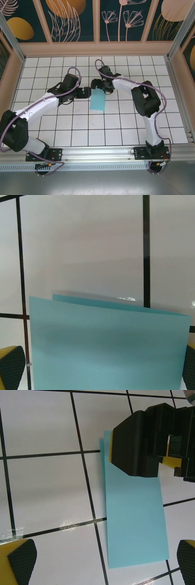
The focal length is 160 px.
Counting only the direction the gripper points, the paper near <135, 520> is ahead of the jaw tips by 12.6 centimeters.
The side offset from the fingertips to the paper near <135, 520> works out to 4.5 centimeters to the right.
